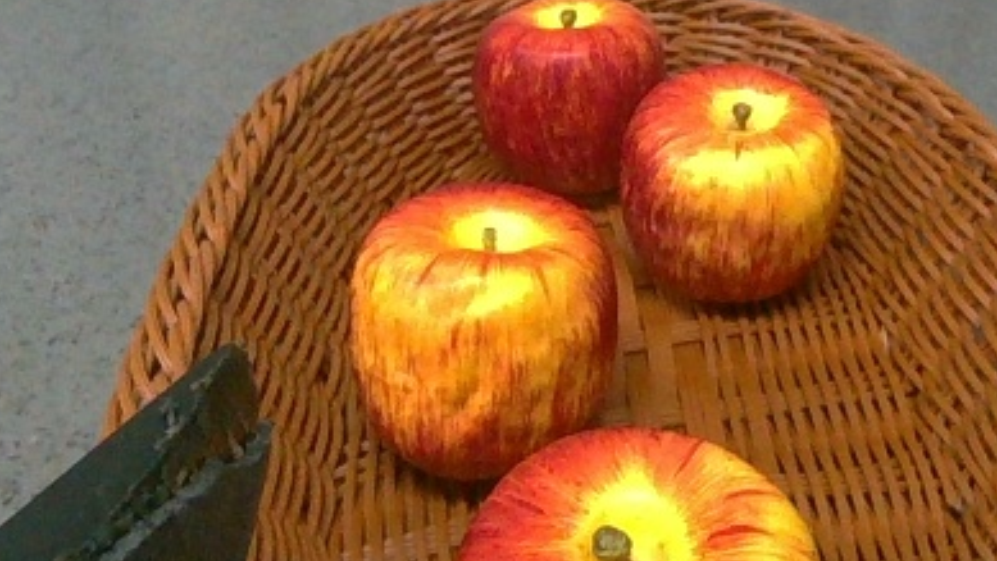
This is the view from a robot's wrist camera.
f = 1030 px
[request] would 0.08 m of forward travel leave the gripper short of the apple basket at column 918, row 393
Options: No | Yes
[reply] Yes
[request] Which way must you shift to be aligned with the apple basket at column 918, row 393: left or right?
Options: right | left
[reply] right
